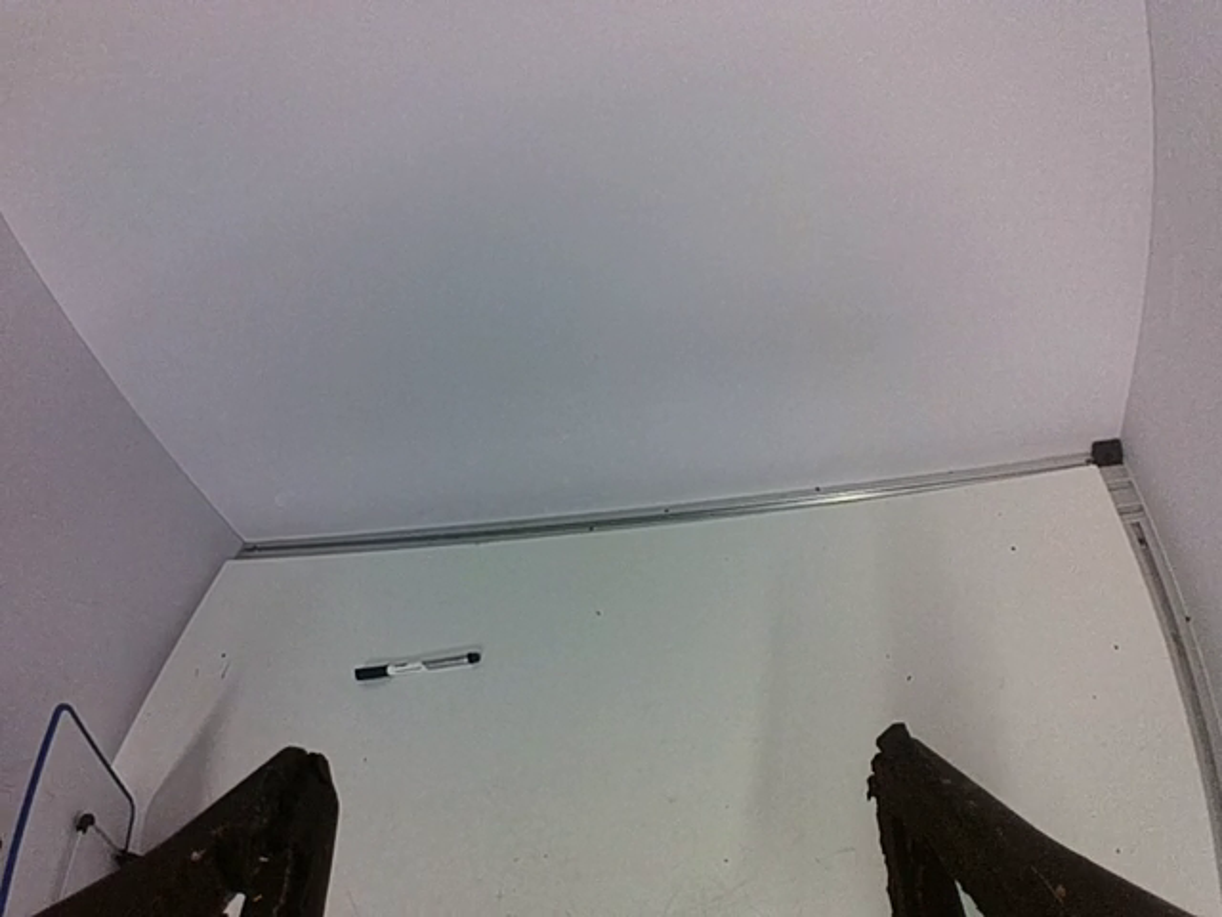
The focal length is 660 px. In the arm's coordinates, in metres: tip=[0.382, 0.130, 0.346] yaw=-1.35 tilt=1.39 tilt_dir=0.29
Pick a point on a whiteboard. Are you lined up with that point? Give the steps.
Whiteboard: at (655, 744)
Spot straight below the gripper: below the picture
Error right in the picture ≈ -0.081 m
Error up in the picture ≈ 0.191 m
Picture right, in the arm's axes = (cos(yaw), sin(yaw)) = (cos(-1.35), sin(-1.35)) = (0.219, -0.976)
Picture up, in the arm's axes = (-sin(yaw), cos(yaw)) = (0.976, 0.219)
Move = error right * picture right + error up * picture up = -0.081 * (0.219, -0.976) + 0.191 * (0.976, 0.219) = (0.169, 0.121) m
Goal = tip + move = (0.382, 0.130) + (0.169, 0.121) = (0.551, 0.251) m
Length of the move = sqrt(0.169^2 + 0.121^2) = 0.208 m
Lined up (within 0.02 m)? 0.208 >= 0.02, so no
